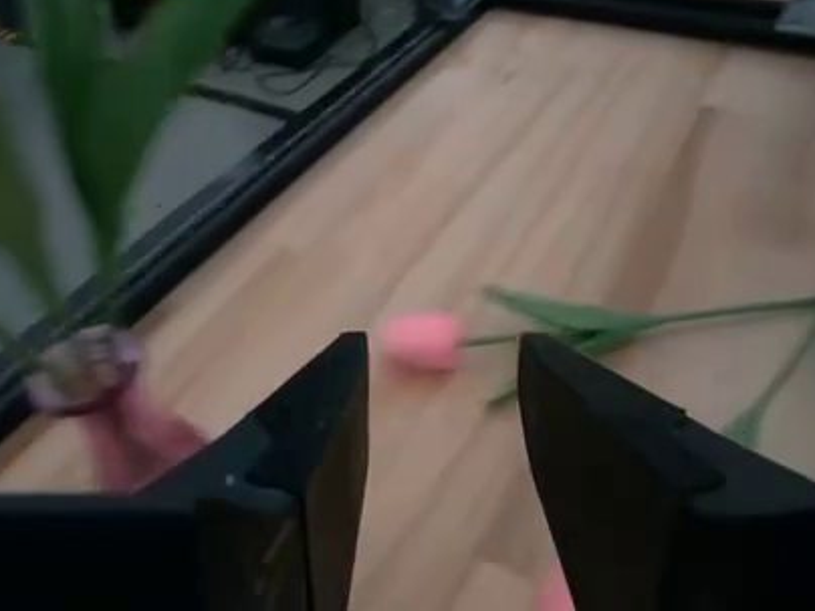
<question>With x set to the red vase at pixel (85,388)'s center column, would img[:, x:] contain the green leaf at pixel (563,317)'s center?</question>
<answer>yes</answer>
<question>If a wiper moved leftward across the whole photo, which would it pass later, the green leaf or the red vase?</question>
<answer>the red vase</answer>
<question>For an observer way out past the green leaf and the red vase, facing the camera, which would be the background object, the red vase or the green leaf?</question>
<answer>the red vase</answer>
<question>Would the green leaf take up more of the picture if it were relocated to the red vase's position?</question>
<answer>yes</answer>
